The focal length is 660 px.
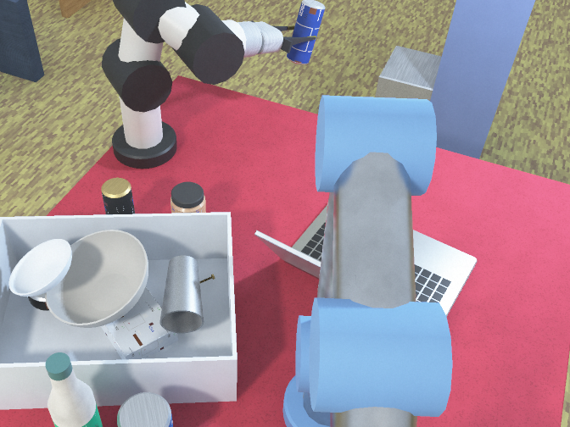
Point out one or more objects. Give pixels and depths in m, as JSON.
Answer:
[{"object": "bottle", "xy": [69, 396], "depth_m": 0.829}, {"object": "cup", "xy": [182, 296], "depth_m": 1.037}, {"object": "bowl", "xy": [41, 268], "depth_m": 1.086}]

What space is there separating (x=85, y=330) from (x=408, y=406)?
27.16 inches

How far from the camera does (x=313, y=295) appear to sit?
3.903 feet

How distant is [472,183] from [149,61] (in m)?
0.72

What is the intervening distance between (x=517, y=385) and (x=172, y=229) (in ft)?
2.08

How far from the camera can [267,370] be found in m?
1.07

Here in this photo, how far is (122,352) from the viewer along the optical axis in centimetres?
103.8

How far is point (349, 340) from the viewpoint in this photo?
0.56 meters

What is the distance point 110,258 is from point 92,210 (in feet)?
0.70

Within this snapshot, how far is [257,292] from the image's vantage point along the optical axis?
118.6cm

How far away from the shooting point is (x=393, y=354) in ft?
1.85

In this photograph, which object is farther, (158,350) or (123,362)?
(158,350)

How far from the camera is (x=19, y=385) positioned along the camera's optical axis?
3.114 ft

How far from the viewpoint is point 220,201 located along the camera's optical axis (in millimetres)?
1345

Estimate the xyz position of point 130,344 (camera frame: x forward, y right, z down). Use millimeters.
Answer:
(1046, -248, 210)

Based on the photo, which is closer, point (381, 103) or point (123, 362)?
point (381, 103)

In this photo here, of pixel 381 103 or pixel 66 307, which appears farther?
pixel 66 307

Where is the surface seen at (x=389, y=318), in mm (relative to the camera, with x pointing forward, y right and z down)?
(581, 91, 91)
